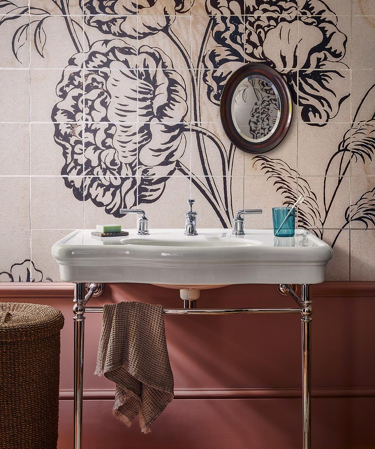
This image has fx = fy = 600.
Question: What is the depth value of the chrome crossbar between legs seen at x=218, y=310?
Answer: 211.7 centimetres, roughly.

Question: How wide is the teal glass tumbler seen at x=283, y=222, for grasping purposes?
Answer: The teal glass tumbler seen at x=283, y=222: about 8.2 centimetres.

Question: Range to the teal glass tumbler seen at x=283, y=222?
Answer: It's roughly 223.9 centimetres from the lens.

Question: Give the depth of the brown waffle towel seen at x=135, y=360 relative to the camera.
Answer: I'd estimate 205.5 centimetres.

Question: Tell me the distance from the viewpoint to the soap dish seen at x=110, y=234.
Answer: It's 223.3 centimetres away.

